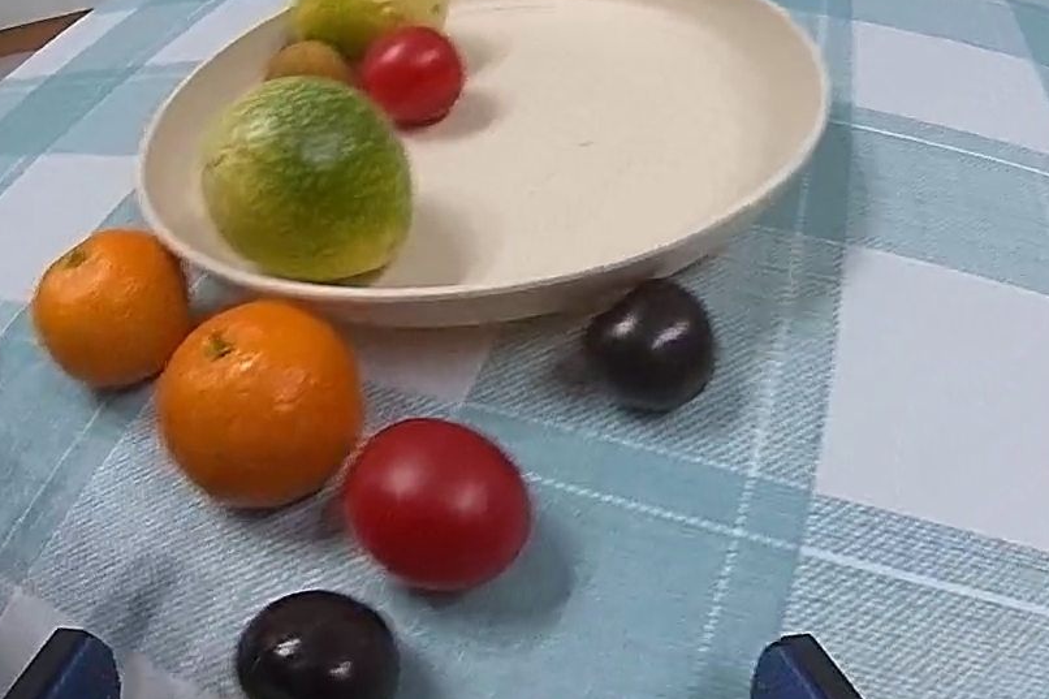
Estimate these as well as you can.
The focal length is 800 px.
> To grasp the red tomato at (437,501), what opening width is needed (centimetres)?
3 cm.
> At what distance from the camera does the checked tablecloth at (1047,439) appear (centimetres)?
13 cm.
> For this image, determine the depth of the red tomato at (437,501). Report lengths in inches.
5 in.
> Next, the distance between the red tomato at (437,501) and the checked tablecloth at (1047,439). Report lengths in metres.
0.13 m.
